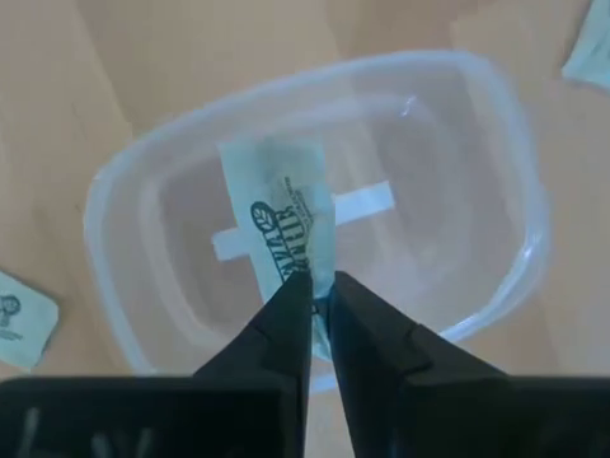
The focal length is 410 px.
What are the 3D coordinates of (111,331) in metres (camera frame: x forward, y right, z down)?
(0.172, -0.084, 0.044)

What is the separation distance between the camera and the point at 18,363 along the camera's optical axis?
16.8 cm

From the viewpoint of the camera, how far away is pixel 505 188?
18.9cm

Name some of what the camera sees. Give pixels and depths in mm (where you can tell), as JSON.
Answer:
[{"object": "bin", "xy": [402, 255], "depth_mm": 187}, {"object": "packet", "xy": [277, 216]}]

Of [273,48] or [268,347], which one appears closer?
[268,347]

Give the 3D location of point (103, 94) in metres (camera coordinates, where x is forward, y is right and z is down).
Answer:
(0.164, -0.083, -0.055)

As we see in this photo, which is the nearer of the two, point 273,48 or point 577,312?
point 273,48

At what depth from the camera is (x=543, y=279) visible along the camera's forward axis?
7.68 inches

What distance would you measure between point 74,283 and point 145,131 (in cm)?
7.1

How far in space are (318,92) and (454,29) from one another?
64 millimetres

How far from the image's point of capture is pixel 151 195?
0.170 metres

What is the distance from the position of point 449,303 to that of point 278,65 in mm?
129

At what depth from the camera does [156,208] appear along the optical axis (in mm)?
170

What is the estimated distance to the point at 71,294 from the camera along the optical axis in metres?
0.169

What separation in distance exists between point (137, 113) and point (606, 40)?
205 millimetres

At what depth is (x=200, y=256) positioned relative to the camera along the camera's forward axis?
0.175m

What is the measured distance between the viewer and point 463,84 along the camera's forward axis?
18.2cm

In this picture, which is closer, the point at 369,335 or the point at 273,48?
the point at 369,335
